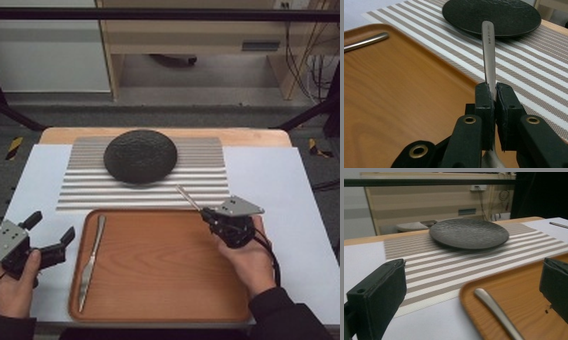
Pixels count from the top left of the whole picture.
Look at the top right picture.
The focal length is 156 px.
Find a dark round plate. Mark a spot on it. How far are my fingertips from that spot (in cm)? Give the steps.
Where the fingertips would meet: pixel (491, 94), depth ≈ 11.2 cm
Dark round plate: pixel (514, 15), depth ≈ 34.5 cm
Ahead = object depth - fingertip depth = 34.5 - 11.2 = 23.3 cm
Right of the fingertips ≈ 6.9 cm
Down from the fingertips ≈ -16.0 cm
Distance = √(ahead² + right² + down²) = √(23.3² + 6.9² + (-16.0)²) = 29.1 cm
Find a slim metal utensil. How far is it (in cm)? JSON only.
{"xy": [489, 53], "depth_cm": 11.7}
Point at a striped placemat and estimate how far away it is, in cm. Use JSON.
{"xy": [556, 67], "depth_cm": 25.2}
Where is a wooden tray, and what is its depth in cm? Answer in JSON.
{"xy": [392, 92], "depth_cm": 19.0}
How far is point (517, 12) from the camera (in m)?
0.35
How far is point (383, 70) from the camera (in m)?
0.21
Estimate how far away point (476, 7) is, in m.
0.36
